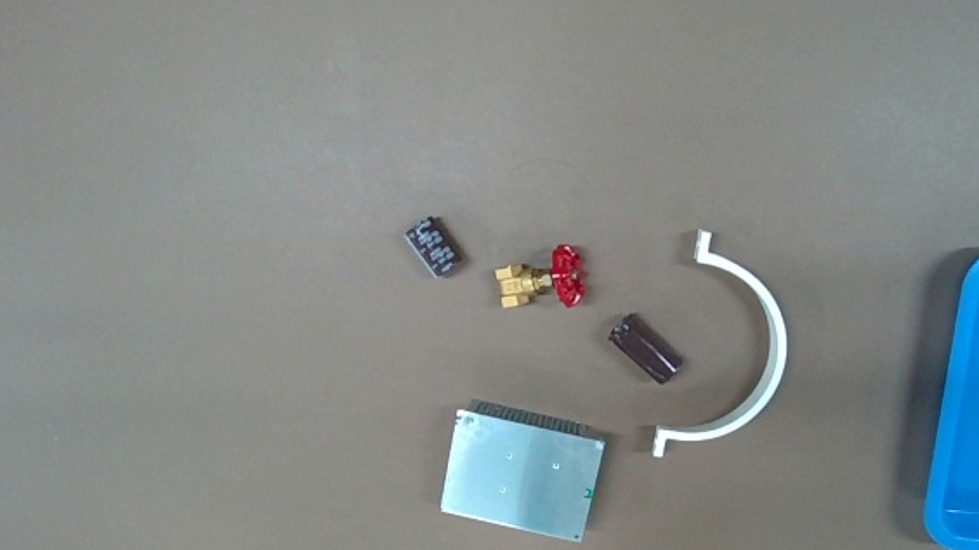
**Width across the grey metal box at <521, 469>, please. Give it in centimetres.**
The grey metal box at <521, 469>: about 13.0 centimetres.

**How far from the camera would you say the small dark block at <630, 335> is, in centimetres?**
It's roughly 56.8 centimetres from the lens.

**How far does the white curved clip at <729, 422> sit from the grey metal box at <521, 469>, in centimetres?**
Just about 18.4 centimetres.

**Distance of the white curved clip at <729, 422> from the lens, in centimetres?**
The white curved clip at <729, 422> sits about 57.6 centimetres away.

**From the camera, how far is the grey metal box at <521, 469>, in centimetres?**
Roughly 58.8 centimetres from the viewpoint.

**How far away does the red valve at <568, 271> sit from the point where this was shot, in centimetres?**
Close to 54.5 centimetres.

